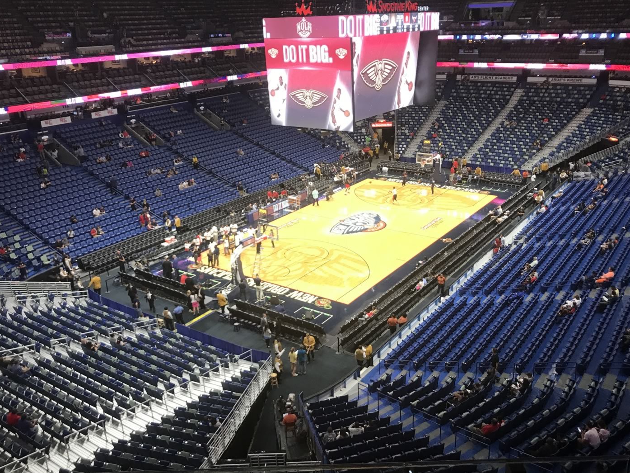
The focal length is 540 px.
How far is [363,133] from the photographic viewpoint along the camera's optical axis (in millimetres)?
49842

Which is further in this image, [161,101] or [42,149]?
[161,101]

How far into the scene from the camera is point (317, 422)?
13337 millimetres

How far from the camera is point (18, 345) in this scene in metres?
16.5

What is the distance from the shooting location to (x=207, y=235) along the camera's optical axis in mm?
28893

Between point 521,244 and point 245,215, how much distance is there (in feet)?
53.3

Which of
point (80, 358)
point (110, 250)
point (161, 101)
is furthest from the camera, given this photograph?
point (161, 101)

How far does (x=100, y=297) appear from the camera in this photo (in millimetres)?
23015

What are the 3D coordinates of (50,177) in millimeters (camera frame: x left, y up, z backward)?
(15874, 3540, -32631)

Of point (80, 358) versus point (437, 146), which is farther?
point (437, 146)

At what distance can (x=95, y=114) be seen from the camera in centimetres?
3885

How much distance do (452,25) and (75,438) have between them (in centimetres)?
5007

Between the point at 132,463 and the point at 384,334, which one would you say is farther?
the point at 384,334

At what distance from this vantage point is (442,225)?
31.3 m

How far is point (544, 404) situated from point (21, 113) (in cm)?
3507

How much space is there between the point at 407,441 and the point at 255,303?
12.2m

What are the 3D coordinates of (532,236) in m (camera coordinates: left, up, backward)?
(-10.79, 0.01, -26.61)

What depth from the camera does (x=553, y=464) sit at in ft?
32.2

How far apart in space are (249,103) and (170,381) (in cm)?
3646

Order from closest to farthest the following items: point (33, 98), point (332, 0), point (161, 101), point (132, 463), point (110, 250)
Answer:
point (132, 463) < point (110, 250) < point (33, 98) < point (161, 101) < point (332, 0)

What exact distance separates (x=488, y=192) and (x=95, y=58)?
1107 inches

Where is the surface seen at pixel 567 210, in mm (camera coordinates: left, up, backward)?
(-13686, 1382, -29028)

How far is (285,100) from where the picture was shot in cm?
2897
